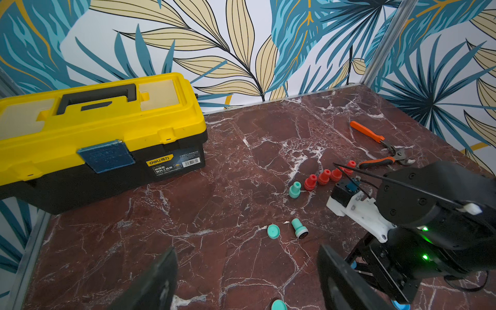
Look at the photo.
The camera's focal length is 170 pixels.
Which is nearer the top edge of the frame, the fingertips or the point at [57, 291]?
The fingertips are closer to the top edge than the point at [57, 291].
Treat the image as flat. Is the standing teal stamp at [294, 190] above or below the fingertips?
In the image, the standing teal stamp at [294, 190] is above the fingertips.
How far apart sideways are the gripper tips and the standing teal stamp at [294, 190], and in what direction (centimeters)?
My estimate is 11.1 centimeters to the right.
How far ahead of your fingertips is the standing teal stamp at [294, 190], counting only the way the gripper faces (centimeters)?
I'd say 26.6 centimeters.
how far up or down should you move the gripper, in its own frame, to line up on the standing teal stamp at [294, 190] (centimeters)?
Move 16.7 centimeters down.
